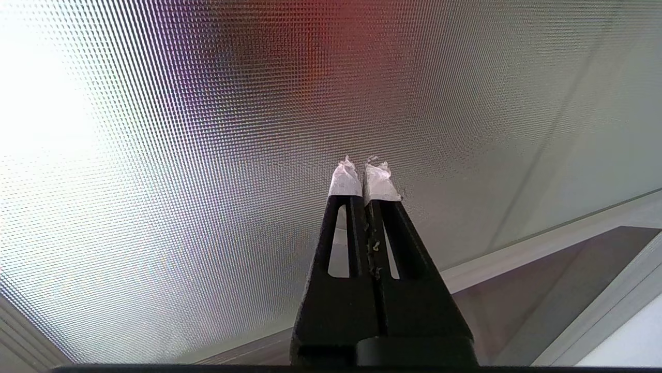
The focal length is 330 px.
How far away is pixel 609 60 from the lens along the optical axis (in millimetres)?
288
